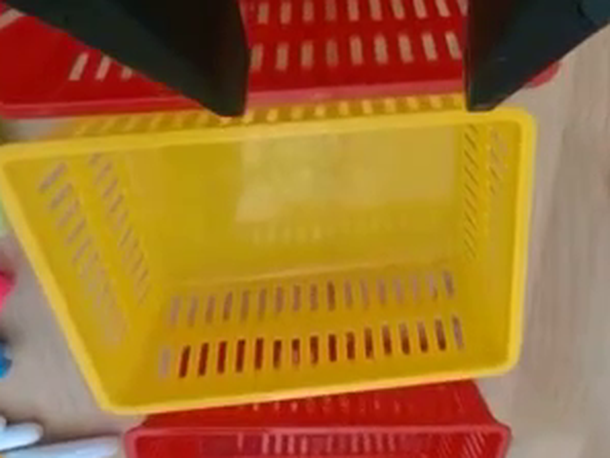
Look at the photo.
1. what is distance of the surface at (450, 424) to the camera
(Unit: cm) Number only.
26.3
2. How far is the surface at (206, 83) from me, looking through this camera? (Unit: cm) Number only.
9.5
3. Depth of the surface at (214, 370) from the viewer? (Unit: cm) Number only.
25.9
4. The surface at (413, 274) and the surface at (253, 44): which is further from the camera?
surface at (413, 274)
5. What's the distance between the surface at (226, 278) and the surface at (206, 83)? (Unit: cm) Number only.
19.9
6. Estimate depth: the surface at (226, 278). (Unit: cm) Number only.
28.8
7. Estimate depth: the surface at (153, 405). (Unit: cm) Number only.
25.3
